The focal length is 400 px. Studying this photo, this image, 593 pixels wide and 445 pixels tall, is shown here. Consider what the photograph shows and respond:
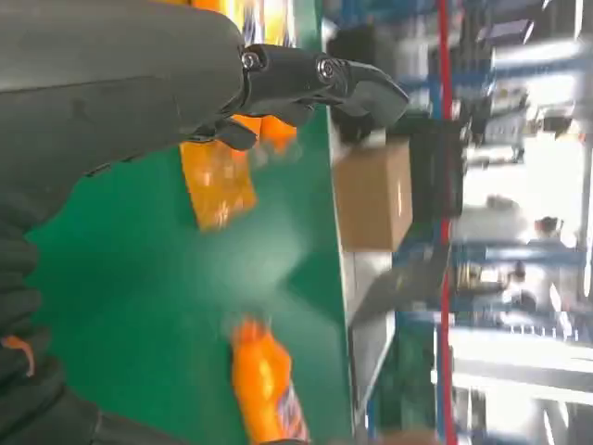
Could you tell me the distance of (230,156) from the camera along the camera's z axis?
49.8 centimetres

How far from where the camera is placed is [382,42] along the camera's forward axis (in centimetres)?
82.4

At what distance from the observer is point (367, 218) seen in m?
0.826

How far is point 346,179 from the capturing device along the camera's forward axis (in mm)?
821
